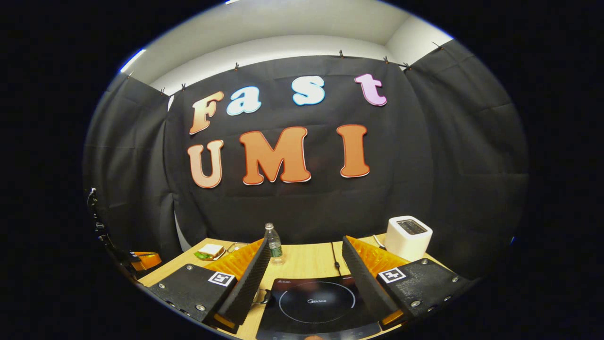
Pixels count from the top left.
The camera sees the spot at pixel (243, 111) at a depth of 79.0 centimeters.
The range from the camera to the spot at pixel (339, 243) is 69.7 centimeters.
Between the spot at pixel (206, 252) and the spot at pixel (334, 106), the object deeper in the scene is the spot at pixel (334, 106).
